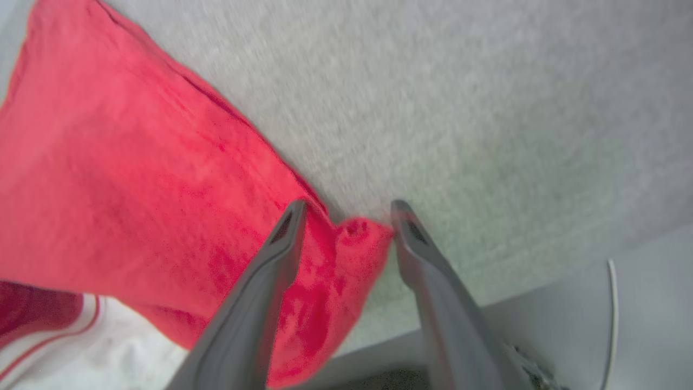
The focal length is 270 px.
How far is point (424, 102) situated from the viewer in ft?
0.34

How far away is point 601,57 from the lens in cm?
8.6

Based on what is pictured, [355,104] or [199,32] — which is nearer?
[355,104]

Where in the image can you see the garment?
(135, 178)

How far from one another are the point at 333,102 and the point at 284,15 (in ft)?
0.16

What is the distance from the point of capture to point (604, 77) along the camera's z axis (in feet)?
0.28

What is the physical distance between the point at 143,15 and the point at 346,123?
5.88 inches

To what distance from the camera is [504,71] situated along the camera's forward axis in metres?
0.10

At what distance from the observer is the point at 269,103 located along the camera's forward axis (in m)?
0.12

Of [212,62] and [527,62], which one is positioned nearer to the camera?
[527,62]

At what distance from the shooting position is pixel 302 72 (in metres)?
0.12

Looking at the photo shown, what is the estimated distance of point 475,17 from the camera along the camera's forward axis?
0.312ft

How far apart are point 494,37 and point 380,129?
0.05 metres

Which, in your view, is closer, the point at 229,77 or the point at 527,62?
the point at 527,62

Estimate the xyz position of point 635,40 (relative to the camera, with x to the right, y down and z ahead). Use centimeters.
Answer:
(9.8, -5.0, 8.2)

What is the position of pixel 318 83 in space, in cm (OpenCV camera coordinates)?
(-1.2, -4.8, 11.6)

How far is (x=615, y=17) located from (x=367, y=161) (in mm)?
99

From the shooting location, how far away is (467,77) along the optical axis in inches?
3.92
